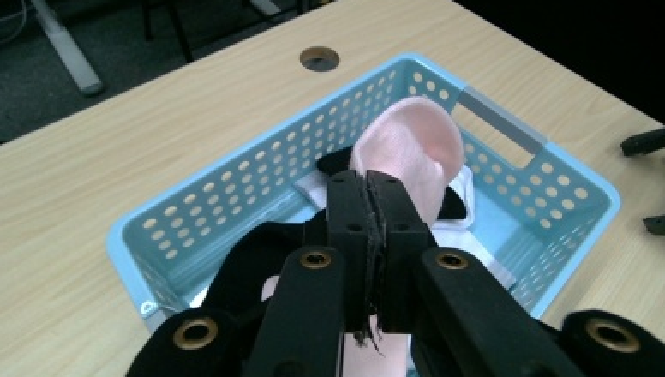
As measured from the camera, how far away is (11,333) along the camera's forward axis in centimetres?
26.6

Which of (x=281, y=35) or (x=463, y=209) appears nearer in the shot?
(x=463, y=209)

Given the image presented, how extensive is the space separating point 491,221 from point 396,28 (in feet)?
0.988

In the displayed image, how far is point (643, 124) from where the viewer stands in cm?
44.1

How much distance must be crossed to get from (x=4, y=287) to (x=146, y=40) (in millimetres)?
1383

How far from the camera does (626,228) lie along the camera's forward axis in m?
0.359

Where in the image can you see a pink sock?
[415,146]

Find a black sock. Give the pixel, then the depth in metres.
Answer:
[252,264], 0.294 metres

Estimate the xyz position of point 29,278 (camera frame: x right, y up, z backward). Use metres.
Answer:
(-0.237, -0.071, -0.288)

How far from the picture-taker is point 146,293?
0.207 metres

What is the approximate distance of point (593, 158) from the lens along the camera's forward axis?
405 millimetres

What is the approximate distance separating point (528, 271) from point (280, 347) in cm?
30.6

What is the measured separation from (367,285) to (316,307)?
0.028 meters

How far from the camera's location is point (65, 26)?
1.421m

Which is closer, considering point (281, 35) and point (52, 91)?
point (281, 35)

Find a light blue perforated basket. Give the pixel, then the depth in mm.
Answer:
(557, 172), 293 mm

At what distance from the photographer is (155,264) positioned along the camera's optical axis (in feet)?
0.878

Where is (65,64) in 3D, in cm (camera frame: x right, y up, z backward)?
(-92.6, 43.2, -126.8)

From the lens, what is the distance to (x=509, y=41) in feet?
1.662

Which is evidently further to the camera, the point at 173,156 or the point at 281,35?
the point at 281,35
